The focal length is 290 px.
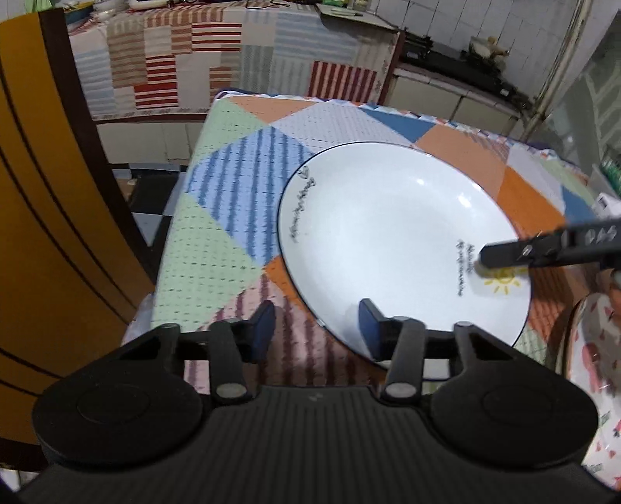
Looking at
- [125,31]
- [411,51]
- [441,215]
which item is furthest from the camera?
[411,51]

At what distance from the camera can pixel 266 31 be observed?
31.72 inches

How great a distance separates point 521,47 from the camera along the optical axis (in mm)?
991

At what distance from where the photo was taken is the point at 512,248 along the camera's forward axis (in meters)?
0.172

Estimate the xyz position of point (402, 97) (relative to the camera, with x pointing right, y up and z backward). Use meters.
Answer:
(0.365, 0.586, -1.053)

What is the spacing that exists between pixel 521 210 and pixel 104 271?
1.793 feet

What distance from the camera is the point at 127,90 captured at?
2.874ft

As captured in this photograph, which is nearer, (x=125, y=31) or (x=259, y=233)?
(x=259, y=233)

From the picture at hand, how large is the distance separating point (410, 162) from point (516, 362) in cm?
21.4

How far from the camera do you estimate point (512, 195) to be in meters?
0.306

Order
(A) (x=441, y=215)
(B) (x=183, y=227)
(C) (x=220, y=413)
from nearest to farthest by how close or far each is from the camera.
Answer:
(C) (x=220, y=413), (B) (x=183, y=227), (A) (x=441, y=215)

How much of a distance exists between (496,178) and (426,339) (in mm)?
330

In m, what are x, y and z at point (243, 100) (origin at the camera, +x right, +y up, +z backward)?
(-0.086, 0.172, -0.325)

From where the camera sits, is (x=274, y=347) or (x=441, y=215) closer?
(x=274, y=347)

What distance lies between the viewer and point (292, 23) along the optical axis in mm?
788

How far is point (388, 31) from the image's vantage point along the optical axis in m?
0.817

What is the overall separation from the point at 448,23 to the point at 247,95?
4.757 feet

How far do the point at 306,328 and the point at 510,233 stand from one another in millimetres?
189

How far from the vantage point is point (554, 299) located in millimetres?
217

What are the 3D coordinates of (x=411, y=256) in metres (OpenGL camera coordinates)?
(0.074, -0.012, -0.211)

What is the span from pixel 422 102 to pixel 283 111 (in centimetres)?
99.8

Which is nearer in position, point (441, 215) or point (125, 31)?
point (441, 215)

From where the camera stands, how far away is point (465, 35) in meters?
1.122
